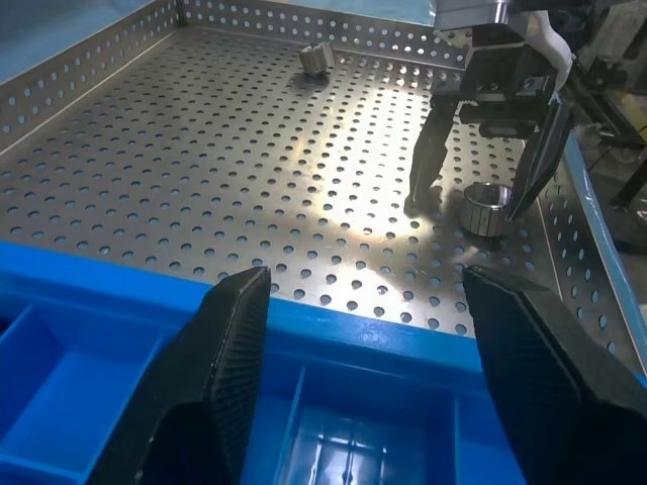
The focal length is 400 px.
In this picture, how far from the camera is the surface at [21, 174]?
A. 0.54 meters
B. 0.15 meters
C. 0.28 meters
C
So which is further, the surface at [153, 58] or the surface at [514, 67]?
A. the surface at [514, 67]
B. the surface at [153, 58]
B
Find the distance between the surface at [493, 127] and the camera.
A. 0.15 meters
B. 0.26 meters
B
Between the surface at [61, 428] and the surface at [406, 36], which is nearer the lens?
A. the surface at [406, 36]
B. the surface at [61, 428]
B
How far is the surface at [223, 161] from me, looking through this camera?
A. 0.21 meters
B. 0.31 meters
B
In the actual world, the surface at [493, 127] is how far from the surface at [21, 174]?
A. 0.21 meters
B. 0.33 meters
C. 0.86 meters
D. 0.53 meters
B
Estimate the distance that separates the surface at [223, 161] and the surface at [406, 36].
A. 0.08 meters
B. 0.30 meters
C. 0.15 meters
B
